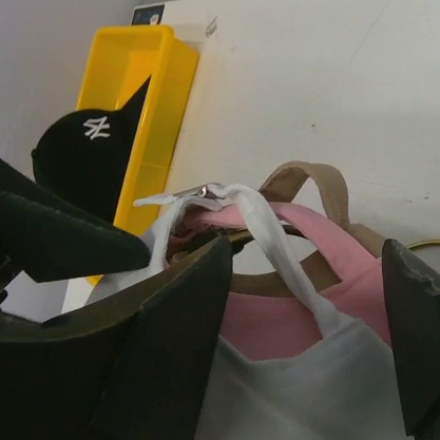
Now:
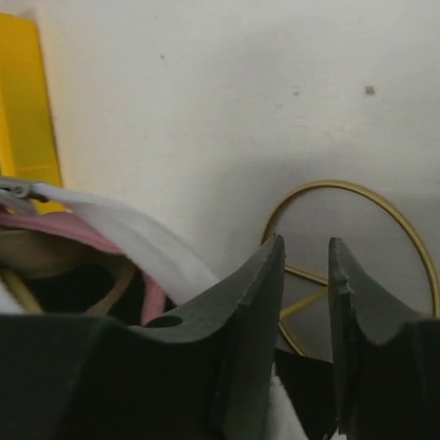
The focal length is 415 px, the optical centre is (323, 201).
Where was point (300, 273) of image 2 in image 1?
hidden
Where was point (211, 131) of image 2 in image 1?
hidden
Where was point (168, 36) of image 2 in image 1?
[325, 113]
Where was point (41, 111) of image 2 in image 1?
[175, 121]
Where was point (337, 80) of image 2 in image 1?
out of view
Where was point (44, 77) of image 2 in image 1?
[188, 96]
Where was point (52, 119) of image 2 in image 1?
[179, 130]
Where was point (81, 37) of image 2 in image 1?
[240, 81]
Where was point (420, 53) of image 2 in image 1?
out of view
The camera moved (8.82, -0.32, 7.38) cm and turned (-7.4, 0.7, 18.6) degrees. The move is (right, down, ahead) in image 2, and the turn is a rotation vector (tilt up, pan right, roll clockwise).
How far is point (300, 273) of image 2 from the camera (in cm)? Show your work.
Same point in image 1: hidden, so can't triangulate
Depth ≈ 29.6 cm
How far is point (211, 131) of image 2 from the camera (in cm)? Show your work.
Same point in image 1: hidden, so can't triangulate
Depth ≈ 33.0 cm
